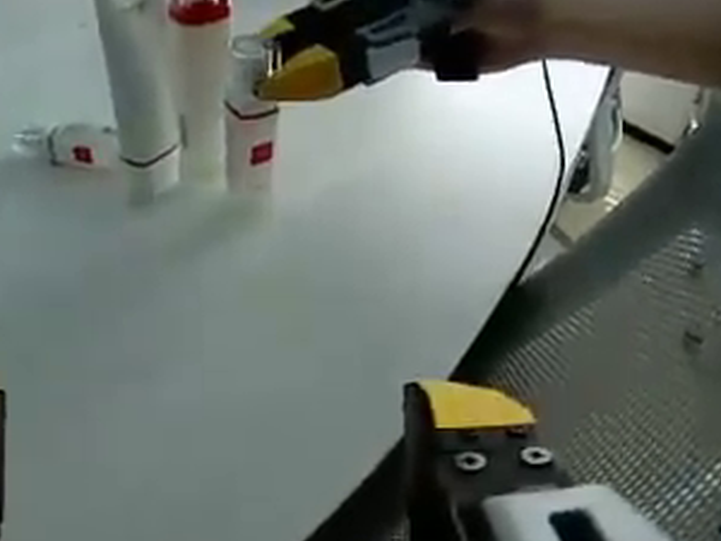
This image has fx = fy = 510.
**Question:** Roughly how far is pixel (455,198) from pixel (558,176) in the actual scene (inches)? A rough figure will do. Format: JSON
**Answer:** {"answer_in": 5}

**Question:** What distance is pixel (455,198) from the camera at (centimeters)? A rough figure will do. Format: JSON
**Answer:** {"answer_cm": 39}

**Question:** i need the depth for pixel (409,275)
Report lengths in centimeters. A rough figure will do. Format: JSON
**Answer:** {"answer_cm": 33}

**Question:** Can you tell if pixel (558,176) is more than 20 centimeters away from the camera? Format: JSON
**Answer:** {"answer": true}

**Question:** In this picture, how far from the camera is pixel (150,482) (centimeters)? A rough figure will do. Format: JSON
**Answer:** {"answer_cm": 21}

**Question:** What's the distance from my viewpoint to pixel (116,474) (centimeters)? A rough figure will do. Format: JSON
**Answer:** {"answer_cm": 21}

